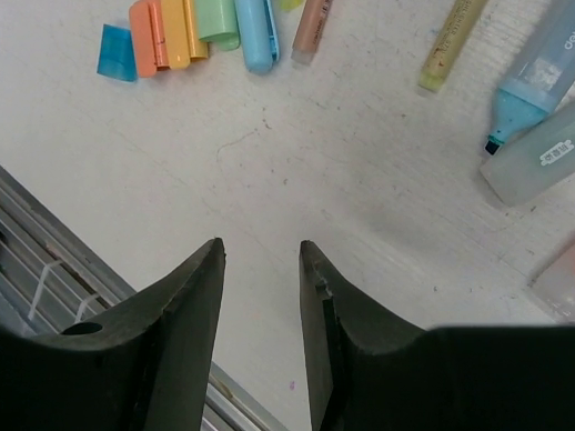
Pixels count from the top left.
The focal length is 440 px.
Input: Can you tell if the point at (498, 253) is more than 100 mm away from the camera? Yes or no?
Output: Yes.
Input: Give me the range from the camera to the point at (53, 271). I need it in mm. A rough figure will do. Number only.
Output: 355
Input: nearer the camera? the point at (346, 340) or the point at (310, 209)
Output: point at (346, 340)
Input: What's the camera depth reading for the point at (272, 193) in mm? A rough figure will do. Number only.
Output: 247
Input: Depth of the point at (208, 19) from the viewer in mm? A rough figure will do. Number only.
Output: 223
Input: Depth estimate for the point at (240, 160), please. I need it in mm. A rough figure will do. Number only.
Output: 252
